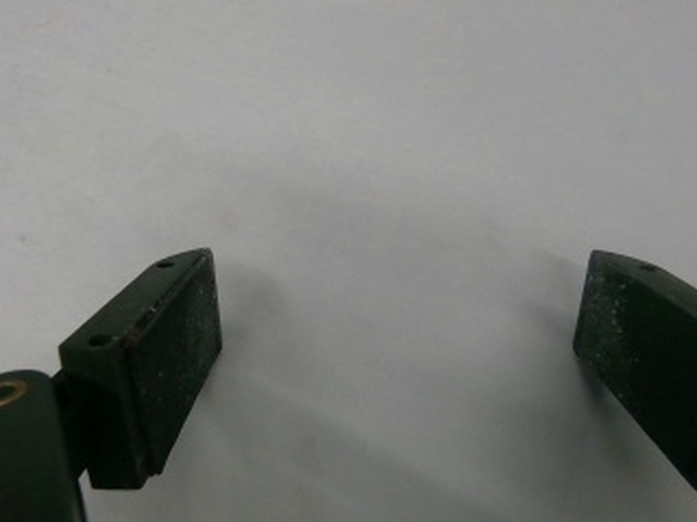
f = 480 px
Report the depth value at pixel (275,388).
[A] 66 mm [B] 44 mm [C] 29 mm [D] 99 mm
D
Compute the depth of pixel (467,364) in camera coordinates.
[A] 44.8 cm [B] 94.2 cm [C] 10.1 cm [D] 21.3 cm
C
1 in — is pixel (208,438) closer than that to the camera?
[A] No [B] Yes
A
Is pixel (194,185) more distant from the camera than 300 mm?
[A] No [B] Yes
A
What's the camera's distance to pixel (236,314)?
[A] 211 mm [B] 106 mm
B
